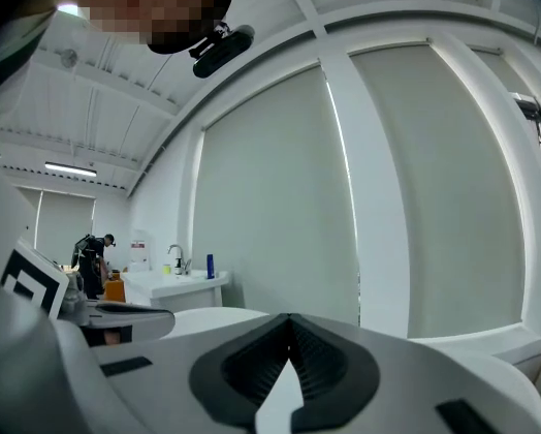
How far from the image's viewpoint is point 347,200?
80.3 cm

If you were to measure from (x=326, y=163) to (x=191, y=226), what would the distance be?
4.858 ft

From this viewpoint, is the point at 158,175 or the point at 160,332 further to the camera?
the point at 158,175

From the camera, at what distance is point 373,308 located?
1.623 ft

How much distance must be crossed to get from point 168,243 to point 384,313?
78.57 inches

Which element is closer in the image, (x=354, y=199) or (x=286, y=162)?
(x=354, y=199)

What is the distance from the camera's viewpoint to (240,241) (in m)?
1.19

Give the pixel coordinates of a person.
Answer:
[93,259]

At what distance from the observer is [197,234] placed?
5.141 feet

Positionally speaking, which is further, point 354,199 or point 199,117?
point 199,117

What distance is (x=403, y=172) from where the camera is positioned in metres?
0.65

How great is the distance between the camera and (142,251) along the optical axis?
6.377 feet

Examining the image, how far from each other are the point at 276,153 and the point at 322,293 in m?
1.01

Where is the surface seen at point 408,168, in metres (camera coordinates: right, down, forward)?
(0.710, -0.276, 0.631)

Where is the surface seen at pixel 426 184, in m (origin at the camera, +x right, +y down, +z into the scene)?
(0.777, -0.191, 0.565)

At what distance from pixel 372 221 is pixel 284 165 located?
71.3cm

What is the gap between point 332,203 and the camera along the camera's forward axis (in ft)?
2.77

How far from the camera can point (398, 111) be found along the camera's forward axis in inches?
27.01
